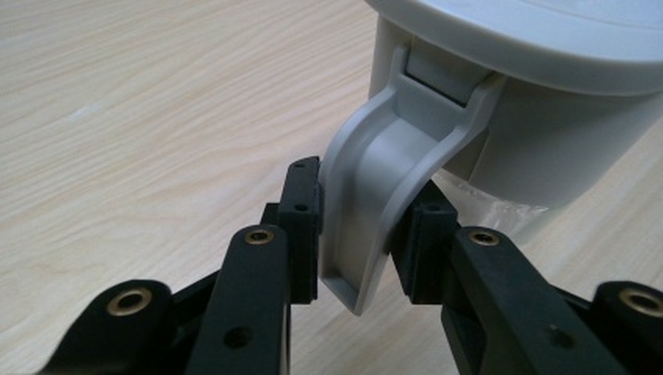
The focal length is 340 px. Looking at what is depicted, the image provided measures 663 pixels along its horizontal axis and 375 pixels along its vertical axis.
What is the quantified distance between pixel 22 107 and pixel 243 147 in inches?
6.19

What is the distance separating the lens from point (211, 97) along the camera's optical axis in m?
0.224

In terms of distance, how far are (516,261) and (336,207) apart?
1.83 inches

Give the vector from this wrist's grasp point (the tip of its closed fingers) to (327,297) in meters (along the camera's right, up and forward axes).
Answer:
(-0.012, -0.045, 0.033)

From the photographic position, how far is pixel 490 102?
0.244 ft

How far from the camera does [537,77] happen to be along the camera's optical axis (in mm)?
64

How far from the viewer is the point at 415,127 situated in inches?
3.58

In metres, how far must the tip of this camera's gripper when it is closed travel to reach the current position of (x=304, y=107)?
0.121

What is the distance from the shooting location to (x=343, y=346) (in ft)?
0.439

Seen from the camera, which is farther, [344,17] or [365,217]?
[344,17]

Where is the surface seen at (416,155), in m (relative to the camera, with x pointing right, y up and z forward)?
(0.022, 0.008, 0.087)

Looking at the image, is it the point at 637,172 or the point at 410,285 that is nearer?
the point at 410,285

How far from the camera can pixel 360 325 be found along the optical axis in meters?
0.138

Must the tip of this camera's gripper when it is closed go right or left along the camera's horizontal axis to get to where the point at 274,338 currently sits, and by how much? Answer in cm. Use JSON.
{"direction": "left", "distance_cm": 1.8}

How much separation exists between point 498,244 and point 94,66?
29.1 cm

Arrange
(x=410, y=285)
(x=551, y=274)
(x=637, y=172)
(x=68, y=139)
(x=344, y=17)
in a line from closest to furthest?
(x=410, y=285)
(x=551, y=274)
(x=637, y=172)
(x=68, y=139)
(x=344, y=17)

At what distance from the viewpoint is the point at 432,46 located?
7.8cm

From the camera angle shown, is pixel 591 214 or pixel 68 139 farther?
pixel 68 139

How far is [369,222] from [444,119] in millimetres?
33

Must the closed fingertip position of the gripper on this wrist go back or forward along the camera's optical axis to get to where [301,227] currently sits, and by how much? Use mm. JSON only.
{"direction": "back", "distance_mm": 30}

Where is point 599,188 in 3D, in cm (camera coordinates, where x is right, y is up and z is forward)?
(14.1, 0.0, 17.7)

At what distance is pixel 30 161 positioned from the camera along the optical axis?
0.194 metres

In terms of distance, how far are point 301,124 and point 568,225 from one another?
152 mm

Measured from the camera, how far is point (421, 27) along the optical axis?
0.234 ft

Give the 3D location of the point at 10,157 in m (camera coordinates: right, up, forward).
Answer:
(-0.187, 0.018, 0.196)

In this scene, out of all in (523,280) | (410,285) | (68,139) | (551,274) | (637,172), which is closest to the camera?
(523,280)

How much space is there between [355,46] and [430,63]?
0.191 meters
